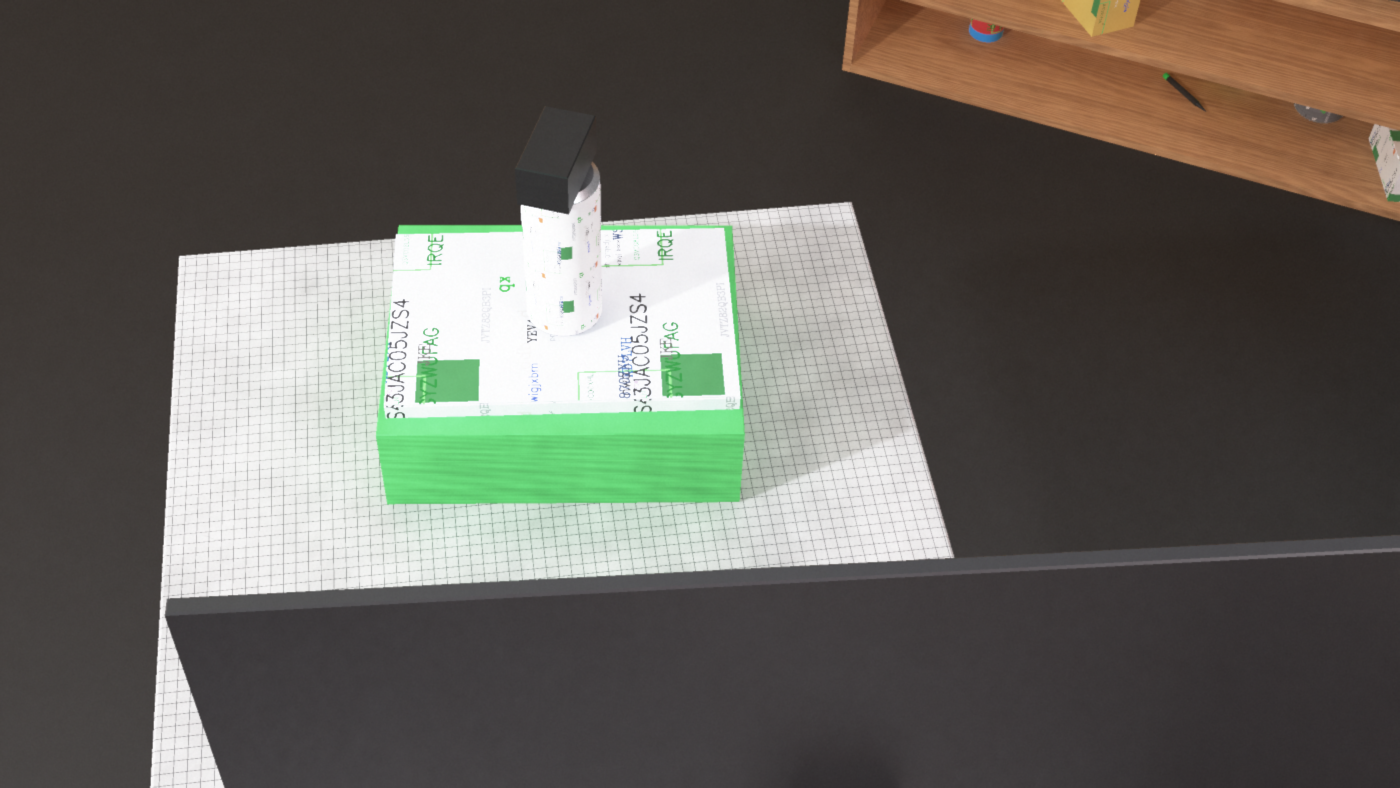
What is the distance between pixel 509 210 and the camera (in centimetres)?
252.0

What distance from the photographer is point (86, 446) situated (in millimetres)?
2228

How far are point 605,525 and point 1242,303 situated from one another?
1425mm

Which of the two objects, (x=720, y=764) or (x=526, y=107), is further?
(x=526, y=107)

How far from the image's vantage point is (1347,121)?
8.783 feet

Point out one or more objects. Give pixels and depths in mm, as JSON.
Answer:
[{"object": "book", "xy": [528, 370], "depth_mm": 1257}]

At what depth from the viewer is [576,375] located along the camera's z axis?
1.255 metres

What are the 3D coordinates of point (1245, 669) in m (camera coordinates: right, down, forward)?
(0.236, 0.119, 0.785)

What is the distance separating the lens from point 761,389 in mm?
1373

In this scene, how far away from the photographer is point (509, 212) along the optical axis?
2.518 metres

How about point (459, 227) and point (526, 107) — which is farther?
point (526, 107)

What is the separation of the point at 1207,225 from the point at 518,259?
4.877 ft

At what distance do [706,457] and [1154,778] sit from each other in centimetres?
47.7

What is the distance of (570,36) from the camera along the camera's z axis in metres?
2.772

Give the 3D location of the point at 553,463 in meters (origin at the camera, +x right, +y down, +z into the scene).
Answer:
(-0.102, 0.048, 1.261)

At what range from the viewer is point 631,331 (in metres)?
1.284

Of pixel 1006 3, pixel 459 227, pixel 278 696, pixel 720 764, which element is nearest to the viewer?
pixel 278 696

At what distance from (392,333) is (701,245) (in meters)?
0.237
